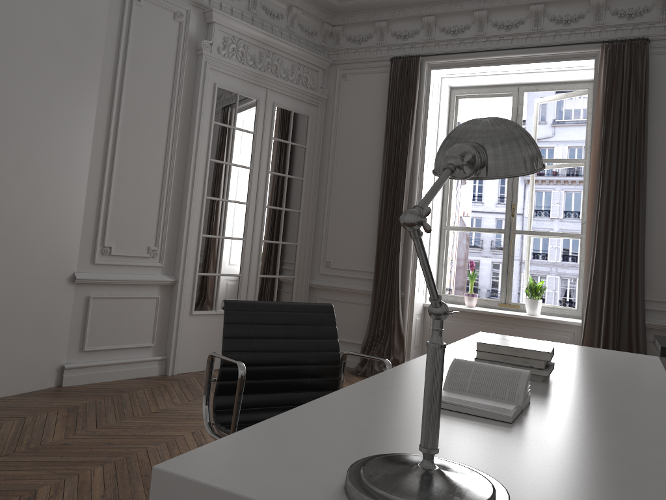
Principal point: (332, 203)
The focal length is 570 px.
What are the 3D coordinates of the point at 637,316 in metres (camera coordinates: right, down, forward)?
(2.41, 0.89, 4.56)

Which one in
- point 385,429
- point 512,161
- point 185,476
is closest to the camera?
point 185,476

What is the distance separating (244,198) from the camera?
534cm

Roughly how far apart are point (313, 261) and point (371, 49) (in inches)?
90.4

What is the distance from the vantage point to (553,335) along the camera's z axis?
5271 mm

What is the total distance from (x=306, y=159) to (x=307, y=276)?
3.94 ft

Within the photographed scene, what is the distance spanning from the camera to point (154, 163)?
470 cm

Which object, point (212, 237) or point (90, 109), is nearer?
point (90, 109)

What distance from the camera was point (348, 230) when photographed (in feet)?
19.4

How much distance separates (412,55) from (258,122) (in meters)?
1.67

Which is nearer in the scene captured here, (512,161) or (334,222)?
(512,161)

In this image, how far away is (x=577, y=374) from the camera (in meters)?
2.21

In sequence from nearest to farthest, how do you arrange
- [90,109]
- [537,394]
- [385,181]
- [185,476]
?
[185,476] → [537,394] → [90,109] → [385,181]

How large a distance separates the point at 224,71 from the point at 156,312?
2158 mm

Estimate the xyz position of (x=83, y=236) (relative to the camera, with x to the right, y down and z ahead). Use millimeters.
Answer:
(-1855, 248, 4276)

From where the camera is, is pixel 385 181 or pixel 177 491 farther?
pixel 385 181

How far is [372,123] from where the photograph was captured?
5.93 metres

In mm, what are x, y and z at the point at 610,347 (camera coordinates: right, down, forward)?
(2226, 1155, 4613)

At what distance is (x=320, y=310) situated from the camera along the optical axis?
234 centimetres

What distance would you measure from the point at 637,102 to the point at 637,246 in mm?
1191

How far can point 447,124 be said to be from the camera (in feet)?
20.5

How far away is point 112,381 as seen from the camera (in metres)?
4.41

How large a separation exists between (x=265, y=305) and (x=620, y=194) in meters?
3.62
